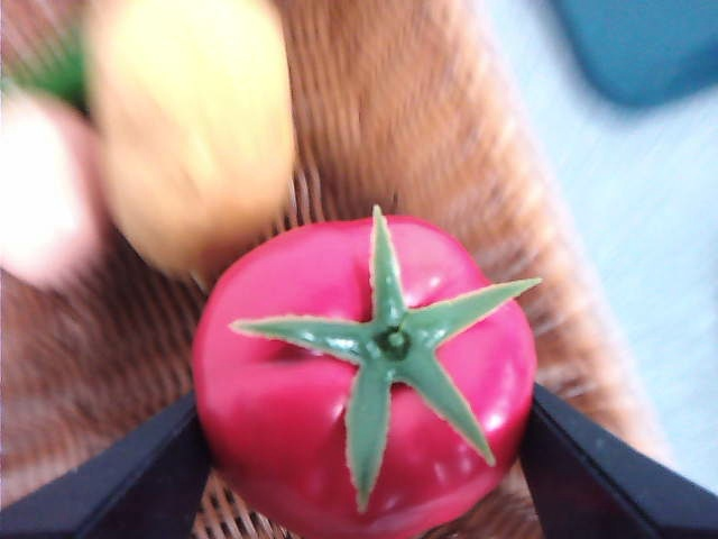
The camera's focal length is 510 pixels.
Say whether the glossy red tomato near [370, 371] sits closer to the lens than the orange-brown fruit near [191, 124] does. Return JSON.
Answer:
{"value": true}
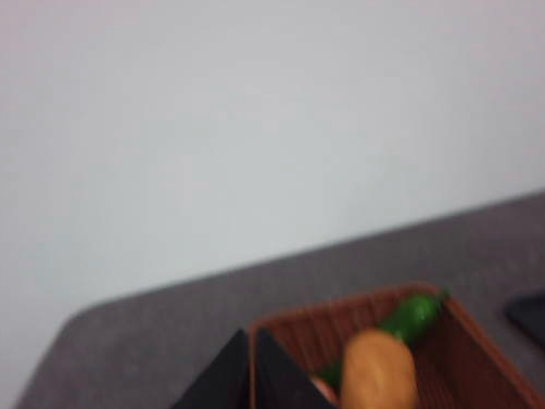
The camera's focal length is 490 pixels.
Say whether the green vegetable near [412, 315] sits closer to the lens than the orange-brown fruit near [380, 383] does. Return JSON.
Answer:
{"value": false}
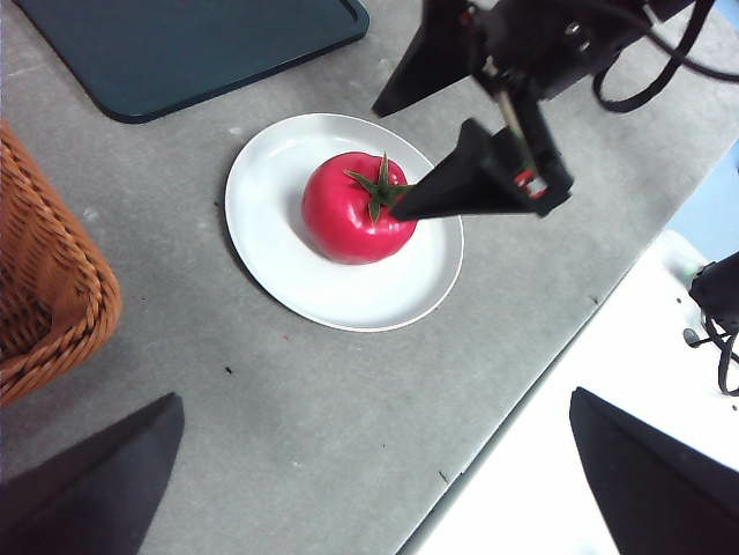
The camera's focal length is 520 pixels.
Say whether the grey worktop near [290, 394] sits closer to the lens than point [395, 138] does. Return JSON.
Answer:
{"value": true}
